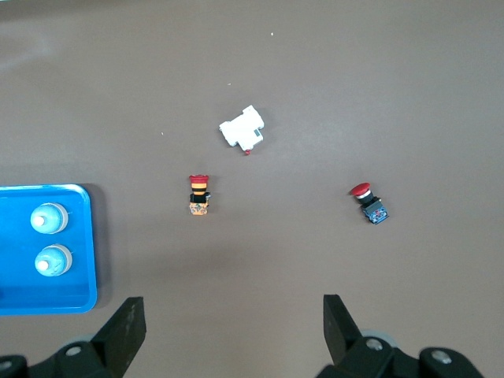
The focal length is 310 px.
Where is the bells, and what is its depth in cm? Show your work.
Location: (47, 217)
Endpoints: (49, 203), (49, 233)
Apparent size = 233 - 203 = 30 px
Physical size ≈ 6.0 cm
Distance = focal length · physical size / apparent size = 310 · 6.0 / 30 = 62.0 cm
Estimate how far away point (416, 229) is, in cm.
61.1
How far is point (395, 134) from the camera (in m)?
0.600
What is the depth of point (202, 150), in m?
0.615
